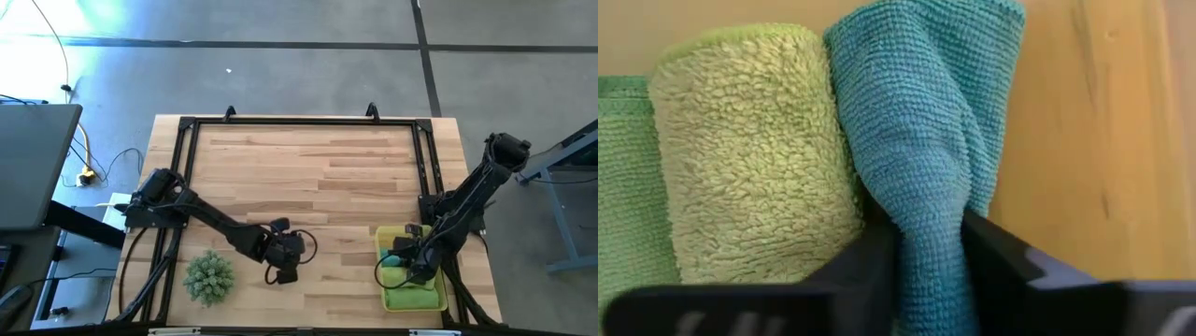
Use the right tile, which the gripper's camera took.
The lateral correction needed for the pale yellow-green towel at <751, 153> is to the left.
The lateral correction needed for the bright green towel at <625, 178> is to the left.
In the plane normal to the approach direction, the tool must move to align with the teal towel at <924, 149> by 0cm left and 3cm up.
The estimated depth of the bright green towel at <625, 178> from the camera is 11cm.
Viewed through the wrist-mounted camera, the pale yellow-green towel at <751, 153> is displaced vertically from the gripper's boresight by 3cm up.
